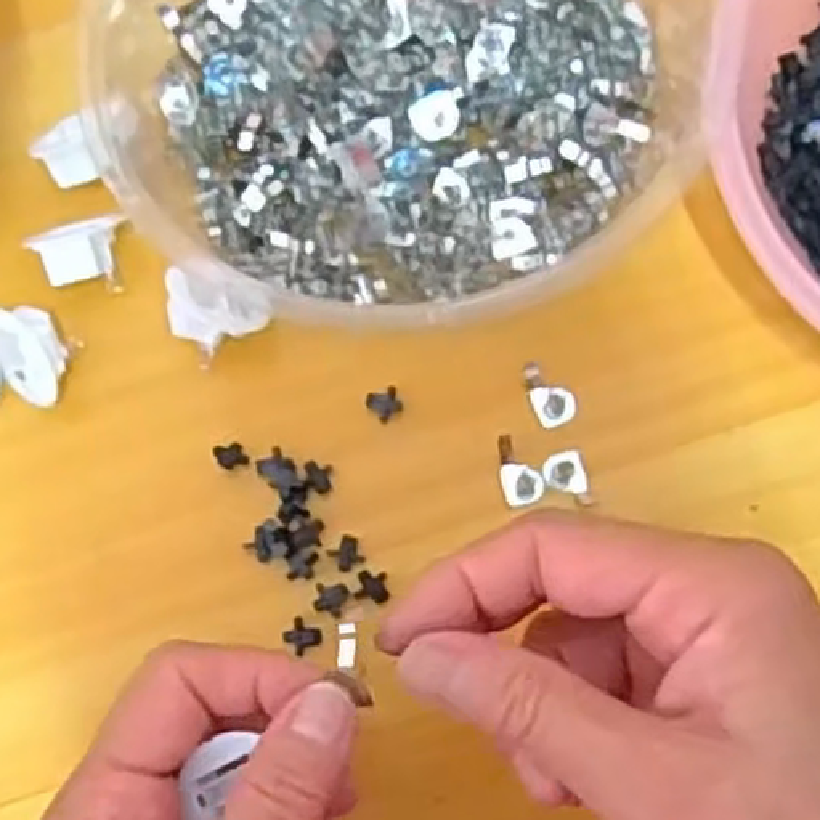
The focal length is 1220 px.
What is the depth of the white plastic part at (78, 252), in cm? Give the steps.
Edges: (25, 243), (115, 242)
Actual size ≈ 2.8 cm
Size in pixels = √((115 − 25)² + (243 − 242)²) = 90 px
Depth = focal length × actual size ÷ size in pixels = 1220 × 2.8 ÷ 90 = 38.0 cm
